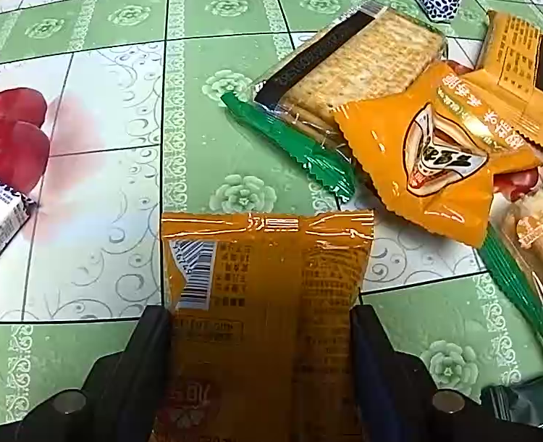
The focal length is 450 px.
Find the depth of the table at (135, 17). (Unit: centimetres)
About 21.0 centimetres from the camera.
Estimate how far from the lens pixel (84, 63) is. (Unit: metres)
It's about 0.188 metres away.
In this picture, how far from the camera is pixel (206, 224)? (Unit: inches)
Approximately 5.0 inches.
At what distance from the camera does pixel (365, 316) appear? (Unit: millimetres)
Pixel (365, 316) sits about 111 millimetres away.
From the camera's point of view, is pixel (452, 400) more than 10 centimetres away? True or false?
False.
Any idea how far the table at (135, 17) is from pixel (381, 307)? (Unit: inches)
Around 7.3 inches, point to point.
